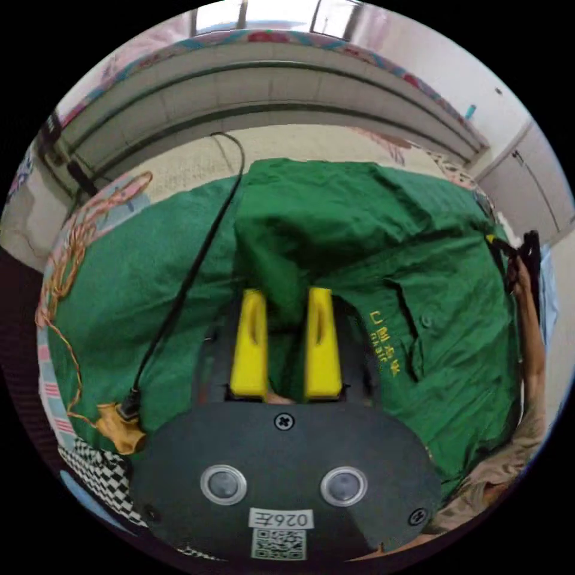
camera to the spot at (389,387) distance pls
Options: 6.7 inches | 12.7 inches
6.7 inches
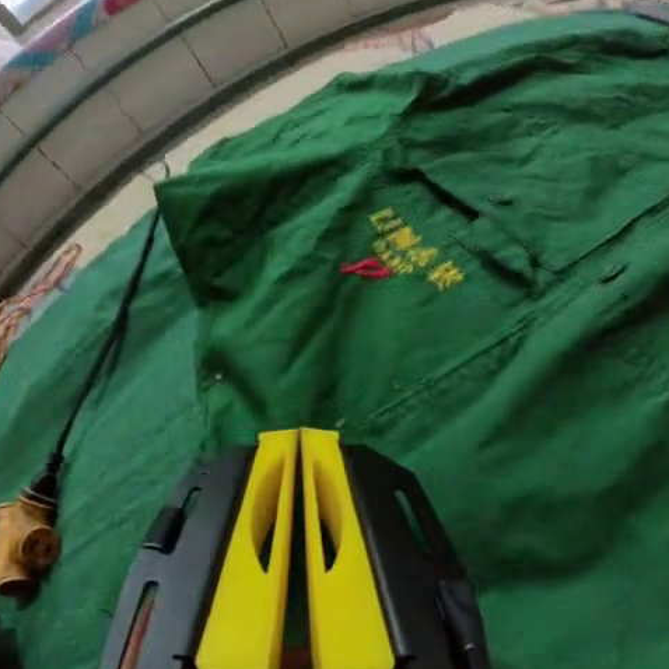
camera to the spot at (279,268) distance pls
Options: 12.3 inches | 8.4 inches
12.3 inches
